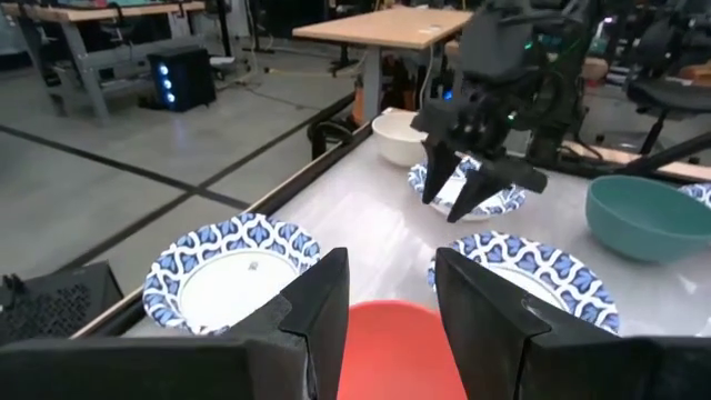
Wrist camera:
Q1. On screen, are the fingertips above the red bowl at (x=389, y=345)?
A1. Yes.

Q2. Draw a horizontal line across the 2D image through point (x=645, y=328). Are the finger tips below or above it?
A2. In the 2D image, the finger tips are above point (x=645, y=328).

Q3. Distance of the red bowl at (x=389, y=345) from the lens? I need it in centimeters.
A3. From the lens, the red bowl at (x=389, y=345) is about 29.9 cm away.

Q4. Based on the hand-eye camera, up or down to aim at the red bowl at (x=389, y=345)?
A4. To line up on the red bowl at (x=389, y=345), the camera view shows the gripper should go down.

